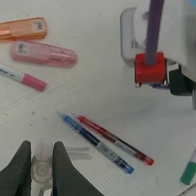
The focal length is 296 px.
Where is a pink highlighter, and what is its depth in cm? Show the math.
Pixel: (44, 53)
Edge pixels: (10, 49), (76, 58)
Size in pixels = √((76 - 10)² + (58 - 49)²) = 67 px
True size ≈ 8.5 cm
Depth = focal length · true size / size in pixels = 296 · 8.5 / 67 = 37.6 cm
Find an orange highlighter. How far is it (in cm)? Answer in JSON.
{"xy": [14, 30], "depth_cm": 37.2}
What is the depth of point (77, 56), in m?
0.40
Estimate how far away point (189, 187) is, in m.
0.39
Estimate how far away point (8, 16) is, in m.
0.39
